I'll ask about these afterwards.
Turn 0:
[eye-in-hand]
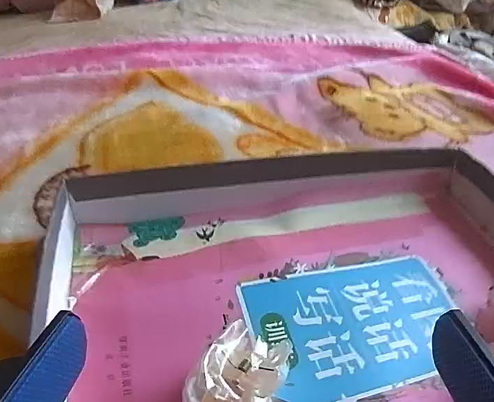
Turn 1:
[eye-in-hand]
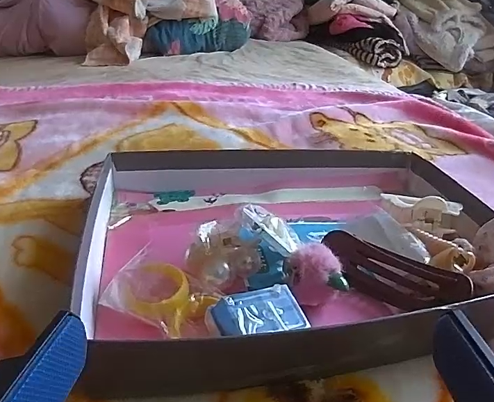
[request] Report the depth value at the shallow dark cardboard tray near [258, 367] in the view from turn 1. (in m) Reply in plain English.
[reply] The distance from the camera to the shallow dark cardboard tray near [258, 367] in the view from turn 1 is 0.191 meters.
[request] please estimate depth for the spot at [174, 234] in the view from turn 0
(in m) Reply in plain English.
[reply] The distance from the camera to the spot at [174, 234] in the view from turn 0 is 0.272 meters.
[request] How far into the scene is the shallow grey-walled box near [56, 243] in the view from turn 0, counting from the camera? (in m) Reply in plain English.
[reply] The shallow grey-walled box near [56, 243] in the view from turn 0 has a depth from the camera of 0.219 meters.
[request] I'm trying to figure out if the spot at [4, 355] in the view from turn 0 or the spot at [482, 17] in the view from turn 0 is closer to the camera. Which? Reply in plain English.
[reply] Comparing the spot at [4, 355] in the view from turn 0 with the spot at [482, 17] in the view from turn 0, the nearer to the camera is the spot at [4, 355] in the view from turn 0.
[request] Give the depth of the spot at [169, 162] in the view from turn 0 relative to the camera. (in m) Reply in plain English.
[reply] From the lens, the spot at [169, 162] in the view from turn 0 is about 0.348 meters away.
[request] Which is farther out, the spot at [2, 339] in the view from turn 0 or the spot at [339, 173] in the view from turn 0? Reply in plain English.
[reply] Of the spot at [2, 339] in the view from turn 0 and the spot at [339, 173] in the view from turn 0, the one sitting further away is the spot at [339, 173] in the view from turn 0.
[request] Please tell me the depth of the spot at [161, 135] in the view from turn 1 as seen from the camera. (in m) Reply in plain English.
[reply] Looking through the camera, the spot at [161, 135] in the view from turn 1 is about 0.511 meters away.
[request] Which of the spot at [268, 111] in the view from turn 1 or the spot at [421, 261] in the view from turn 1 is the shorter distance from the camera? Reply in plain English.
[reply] Of the spot at [421, 261] in the view from turn 1 and the spot at [268, 111] in the view from turn 1, the one nearer the lens is the spot at [421, 261] in the view from turn 1.
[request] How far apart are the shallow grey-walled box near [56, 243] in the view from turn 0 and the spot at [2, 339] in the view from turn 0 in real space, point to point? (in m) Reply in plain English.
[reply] The direct distance between the shallow grey-walled box near [56, 243] in the view from turn 0 and the spot at [2, 339] in the view from turn 0 works out to 0.062 meters.
